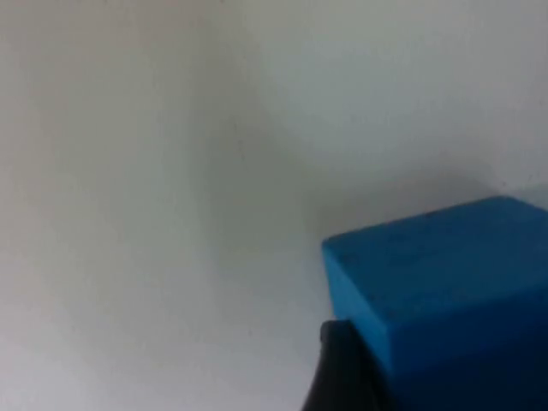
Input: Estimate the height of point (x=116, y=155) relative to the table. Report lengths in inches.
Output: approx. 0.0 in
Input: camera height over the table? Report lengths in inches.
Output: approx. 4.9 in
